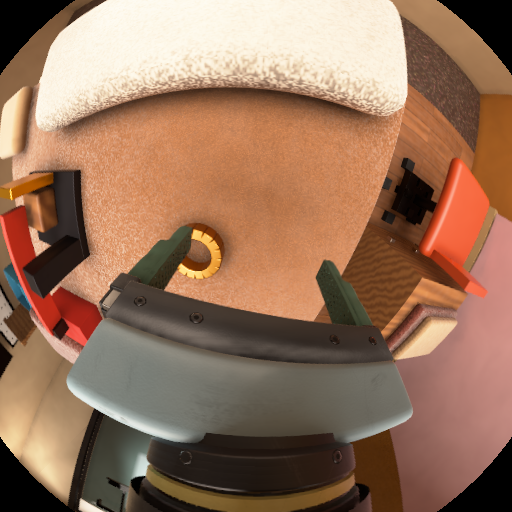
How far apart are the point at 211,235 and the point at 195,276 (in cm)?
7.2

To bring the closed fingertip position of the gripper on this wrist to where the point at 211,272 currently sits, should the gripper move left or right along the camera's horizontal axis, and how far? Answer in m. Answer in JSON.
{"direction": "left", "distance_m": 0.066}

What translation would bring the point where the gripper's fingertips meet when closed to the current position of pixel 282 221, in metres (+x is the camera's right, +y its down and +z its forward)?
(0.035, -0.046, 0.103)

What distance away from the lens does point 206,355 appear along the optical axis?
0.05m

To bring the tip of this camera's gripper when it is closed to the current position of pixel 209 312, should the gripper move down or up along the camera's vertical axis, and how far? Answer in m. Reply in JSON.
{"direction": "down", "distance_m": 0.021}

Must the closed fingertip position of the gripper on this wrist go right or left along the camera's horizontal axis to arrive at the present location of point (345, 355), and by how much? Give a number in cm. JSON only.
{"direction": "right", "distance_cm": 3.0}

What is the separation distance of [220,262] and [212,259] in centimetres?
1.2

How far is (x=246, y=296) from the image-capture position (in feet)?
1.06

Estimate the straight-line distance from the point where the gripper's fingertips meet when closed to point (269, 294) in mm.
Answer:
183

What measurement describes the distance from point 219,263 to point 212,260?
0.01 m

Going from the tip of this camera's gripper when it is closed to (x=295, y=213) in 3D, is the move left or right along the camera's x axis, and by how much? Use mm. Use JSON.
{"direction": "right", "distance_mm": 52}

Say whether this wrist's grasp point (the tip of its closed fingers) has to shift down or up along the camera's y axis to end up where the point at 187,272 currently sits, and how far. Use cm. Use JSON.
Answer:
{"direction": "down", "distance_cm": 2.7}

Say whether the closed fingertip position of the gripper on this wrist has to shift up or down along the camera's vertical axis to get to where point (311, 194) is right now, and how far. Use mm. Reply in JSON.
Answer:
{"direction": "up", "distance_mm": 80}

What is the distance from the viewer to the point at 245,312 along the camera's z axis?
0.07 metres

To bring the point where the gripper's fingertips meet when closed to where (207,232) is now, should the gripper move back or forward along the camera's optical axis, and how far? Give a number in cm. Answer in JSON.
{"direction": "forward", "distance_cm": 9.1}

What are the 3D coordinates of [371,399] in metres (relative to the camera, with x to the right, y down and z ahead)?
(0.037, 0.046, 0.040)

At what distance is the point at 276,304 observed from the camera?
33.3 centimetres

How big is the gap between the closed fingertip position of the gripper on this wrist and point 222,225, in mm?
125

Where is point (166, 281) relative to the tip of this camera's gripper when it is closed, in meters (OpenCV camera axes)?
(-0.056, 0.017, -0.047)

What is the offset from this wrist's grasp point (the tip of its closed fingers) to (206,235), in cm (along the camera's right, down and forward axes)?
(-6.6, -2.5, 8.7)
